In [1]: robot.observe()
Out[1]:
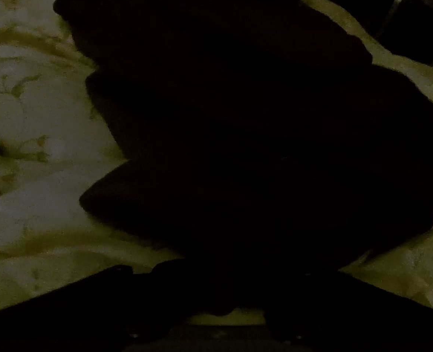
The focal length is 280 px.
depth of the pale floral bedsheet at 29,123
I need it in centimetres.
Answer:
18.6 cm.
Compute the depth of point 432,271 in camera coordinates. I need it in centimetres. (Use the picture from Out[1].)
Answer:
16.7 cm.
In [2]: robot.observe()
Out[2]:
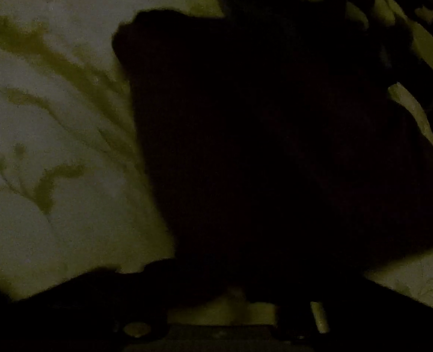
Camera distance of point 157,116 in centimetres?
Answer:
16.9 cm.
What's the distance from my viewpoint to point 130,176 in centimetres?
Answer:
15.1 cm.
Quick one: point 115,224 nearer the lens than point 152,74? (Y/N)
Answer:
Y.
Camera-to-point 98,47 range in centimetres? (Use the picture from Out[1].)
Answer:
23.8 cm.
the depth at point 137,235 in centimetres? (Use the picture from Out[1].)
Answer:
13.6 cm.
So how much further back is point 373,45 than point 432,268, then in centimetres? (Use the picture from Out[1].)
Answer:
22.9 cm.
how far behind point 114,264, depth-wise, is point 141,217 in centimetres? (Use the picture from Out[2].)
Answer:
2.3 cm.
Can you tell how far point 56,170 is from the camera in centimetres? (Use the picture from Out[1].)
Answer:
17.2 cm.
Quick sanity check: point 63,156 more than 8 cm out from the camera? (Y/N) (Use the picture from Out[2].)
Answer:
Y.
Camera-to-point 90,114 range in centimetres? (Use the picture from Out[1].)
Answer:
21.2 cm.
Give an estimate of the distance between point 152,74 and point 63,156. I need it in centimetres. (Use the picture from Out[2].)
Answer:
8.5 cm.
